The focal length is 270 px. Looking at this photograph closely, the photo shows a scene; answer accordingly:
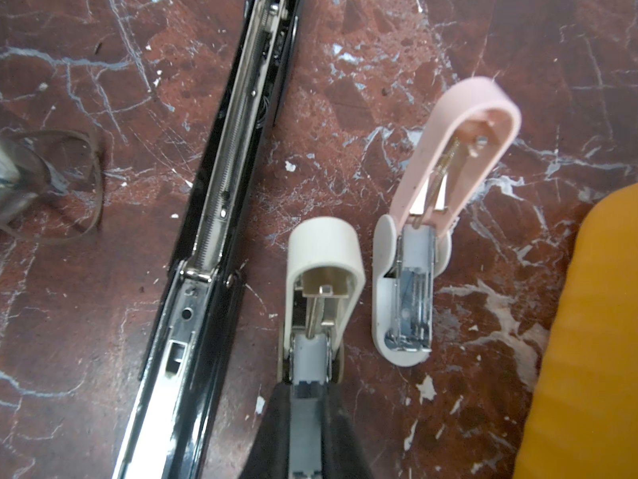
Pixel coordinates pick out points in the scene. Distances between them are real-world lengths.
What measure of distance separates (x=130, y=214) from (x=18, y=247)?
0.054 metres

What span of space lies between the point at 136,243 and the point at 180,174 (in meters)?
0.040

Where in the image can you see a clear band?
[65, 186]

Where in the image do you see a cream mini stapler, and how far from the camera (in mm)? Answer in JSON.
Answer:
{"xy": [324, 256], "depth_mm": 71}

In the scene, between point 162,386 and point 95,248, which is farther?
point 95,248

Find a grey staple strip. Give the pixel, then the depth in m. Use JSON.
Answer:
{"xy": [308, 426], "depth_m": 0.083}

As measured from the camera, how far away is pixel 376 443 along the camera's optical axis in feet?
0.432

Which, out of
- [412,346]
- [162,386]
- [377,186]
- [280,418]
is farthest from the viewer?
[377,186]

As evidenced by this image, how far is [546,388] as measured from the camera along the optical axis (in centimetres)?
13.3

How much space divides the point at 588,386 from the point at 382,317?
82mm

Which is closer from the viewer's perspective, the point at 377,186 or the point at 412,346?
the point at 412,346

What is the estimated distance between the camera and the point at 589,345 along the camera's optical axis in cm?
12.2

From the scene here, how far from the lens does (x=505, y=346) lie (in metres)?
0.146

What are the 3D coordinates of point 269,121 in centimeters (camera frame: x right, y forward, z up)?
(-2.5, 12.9, 5.3)

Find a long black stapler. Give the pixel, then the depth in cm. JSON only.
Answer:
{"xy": [235, 137], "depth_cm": 11.7}

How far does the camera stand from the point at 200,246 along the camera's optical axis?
4.34 inches

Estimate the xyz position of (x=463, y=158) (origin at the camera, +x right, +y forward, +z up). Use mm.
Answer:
(54, 105, 28)

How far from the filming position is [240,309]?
132 mm

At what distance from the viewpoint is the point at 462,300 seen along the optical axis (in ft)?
0.482

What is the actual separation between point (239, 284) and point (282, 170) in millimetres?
61

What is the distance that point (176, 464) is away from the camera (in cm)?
10.1
